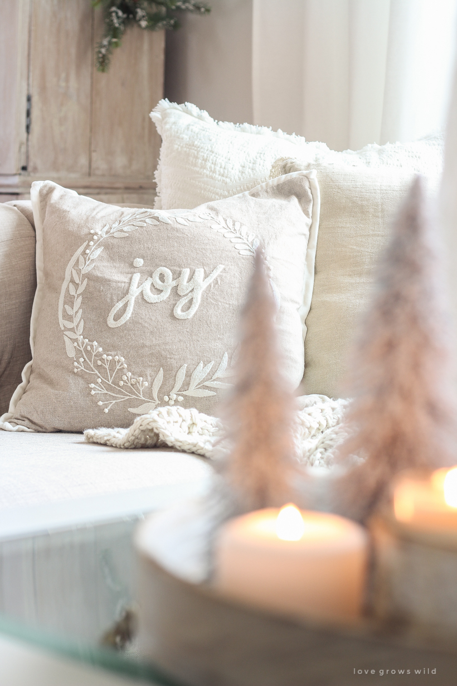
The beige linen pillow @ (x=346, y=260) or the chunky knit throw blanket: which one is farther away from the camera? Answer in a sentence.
Of the beige linen pillow @ (x=346, y=260) and the chunky knit throw blanket, the more remote from the camera is the beige linen pillow.
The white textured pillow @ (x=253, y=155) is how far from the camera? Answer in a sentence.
The camera sees the white textured pillow @ (x=253, y=155) at a depth of 1.84m.
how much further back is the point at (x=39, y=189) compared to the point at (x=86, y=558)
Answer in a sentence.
The extra depth of the point at (x=39, y=189) over the point at (x=86, y=558) is 0.77m.
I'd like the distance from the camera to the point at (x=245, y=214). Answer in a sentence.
Relative to the camera, the point at (x=245, y=214) sits at a depth of 1.64m.
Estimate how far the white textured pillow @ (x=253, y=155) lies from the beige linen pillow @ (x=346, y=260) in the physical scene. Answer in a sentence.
The distance separating the beige linen pillow @ (x=346, y=260) and the white textured pillow @ (x=253, y=155) is roughly 0.29m.
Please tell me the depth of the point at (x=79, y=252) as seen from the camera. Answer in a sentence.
Looking through the camera, the point at (x=79, y=252) is about 1.60m away.
